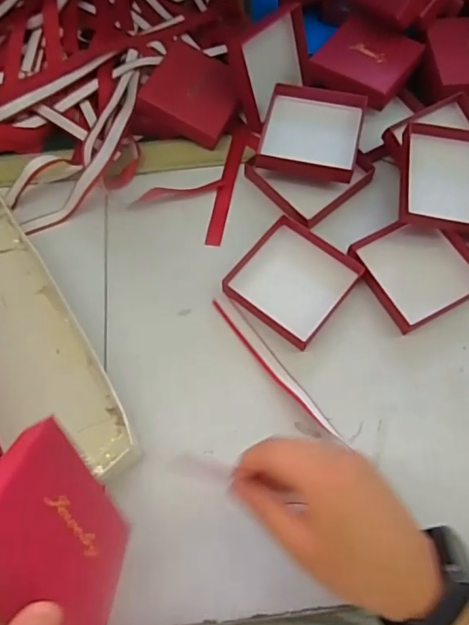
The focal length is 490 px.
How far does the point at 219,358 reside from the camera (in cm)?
42.3

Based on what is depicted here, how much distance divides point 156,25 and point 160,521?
1.696 feet

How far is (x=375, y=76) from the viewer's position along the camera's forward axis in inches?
19.20

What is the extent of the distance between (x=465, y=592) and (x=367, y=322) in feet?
0.709

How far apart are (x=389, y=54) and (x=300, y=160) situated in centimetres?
15.8

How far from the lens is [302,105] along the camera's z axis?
0.485 meters

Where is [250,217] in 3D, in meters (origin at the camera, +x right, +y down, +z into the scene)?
(0.016, -0.093, 0.479)

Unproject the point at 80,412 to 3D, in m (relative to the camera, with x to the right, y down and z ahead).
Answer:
(-0.126, 0.081, 0.406)

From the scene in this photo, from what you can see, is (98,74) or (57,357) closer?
(57,357)

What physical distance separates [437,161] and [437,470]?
28.7 centimetres

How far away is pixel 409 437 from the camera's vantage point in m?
0.393

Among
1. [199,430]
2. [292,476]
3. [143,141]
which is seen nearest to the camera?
[292,476]

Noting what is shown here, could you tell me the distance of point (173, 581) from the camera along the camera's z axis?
0.359 meters

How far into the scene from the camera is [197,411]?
0.405 m

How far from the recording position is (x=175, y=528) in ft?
1.229

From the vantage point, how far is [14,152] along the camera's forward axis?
53.0cm

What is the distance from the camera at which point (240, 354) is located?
1.391ft

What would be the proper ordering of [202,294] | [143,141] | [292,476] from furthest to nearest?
[143,141]
[202,294]
[292,476]

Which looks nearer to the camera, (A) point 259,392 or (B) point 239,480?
(B) point 239,480

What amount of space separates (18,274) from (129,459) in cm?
20.5

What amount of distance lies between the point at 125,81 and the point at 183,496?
0.413 metres

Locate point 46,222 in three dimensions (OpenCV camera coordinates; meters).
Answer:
(-0.181, -0.087, 0.474)

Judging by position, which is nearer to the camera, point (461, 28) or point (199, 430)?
point (199, 430)
